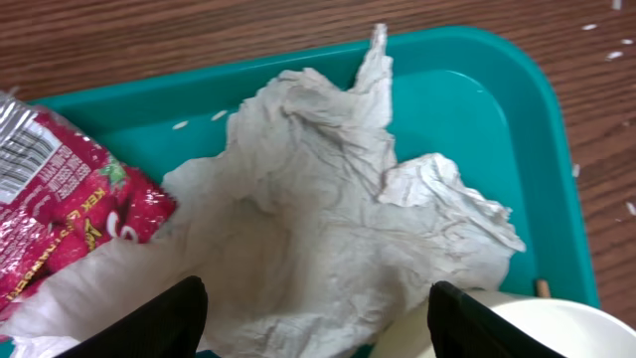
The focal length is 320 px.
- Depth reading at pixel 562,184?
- 14.2 centimeters.
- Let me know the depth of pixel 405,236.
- 14.0 centimeters.
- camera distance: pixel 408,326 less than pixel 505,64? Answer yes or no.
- Yes.
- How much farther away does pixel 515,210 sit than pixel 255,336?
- 3.5 centimeters.
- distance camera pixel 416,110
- 15.1 centimeters.
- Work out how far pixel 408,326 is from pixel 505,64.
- 11.9 centimeters.
